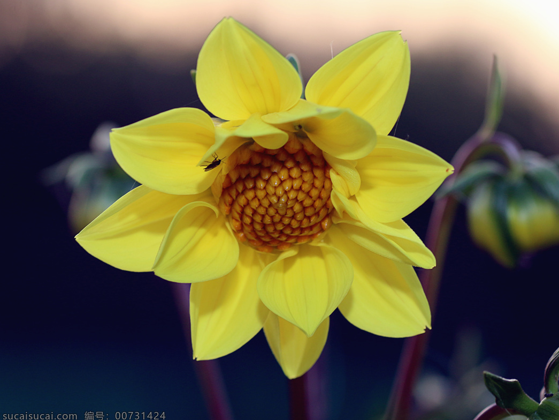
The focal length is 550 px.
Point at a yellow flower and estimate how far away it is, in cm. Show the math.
Location: (278, 198)
Opposite edges: (86, 249), (438, 157)
Size in pixels = √((438 - 86)² + (249 - 157)²) = 364 px
True size ≈ 6.3 cm
Distance = focal length · true size / size in pixels = 550 · 6.3 / 364 = 9.5 cm
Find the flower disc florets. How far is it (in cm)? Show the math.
Location: (278, 194)
Opposite edges: (236, 235), (322, 153)
Size in pixels = √((322 - 236)² + (235 - 153)²) = 119 px
True size ≈ 2.1 cm
Distance = focal length · true size / size in pixels = 550 · 2.1 / 119 = 9.7 cm
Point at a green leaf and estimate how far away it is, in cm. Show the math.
Location: (493, 102)
Opposite edges: (489, 135), (496, 57)
Size in pixels = √((496 - 489)² + (135 - 57)²) = 78 px
True size ≈ 1.9 cm
Distance = focal length · true size / size in pixels = 550 · 1.9 / 78 = 13.4 cm
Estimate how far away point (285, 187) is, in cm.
9.9
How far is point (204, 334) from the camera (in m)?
0.099
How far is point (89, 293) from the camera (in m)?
0.192
